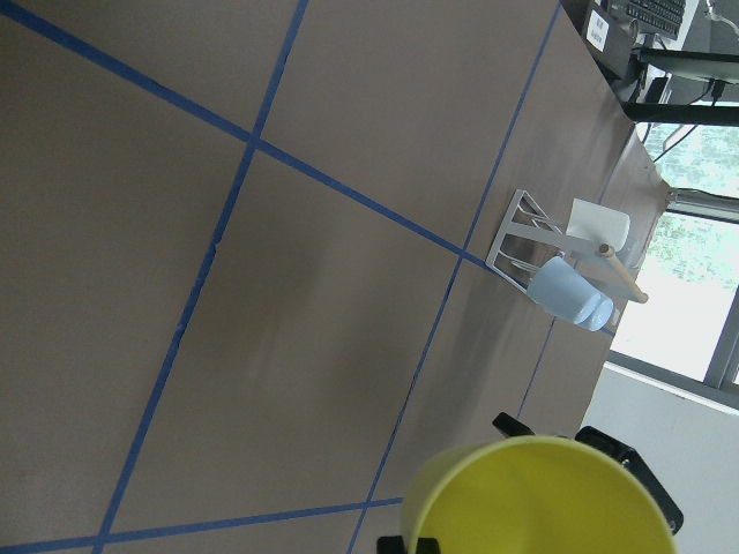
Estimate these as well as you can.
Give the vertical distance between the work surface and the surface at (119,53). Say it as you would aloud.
zero centimetres
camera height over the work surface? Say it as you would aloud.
forty-four centimetres
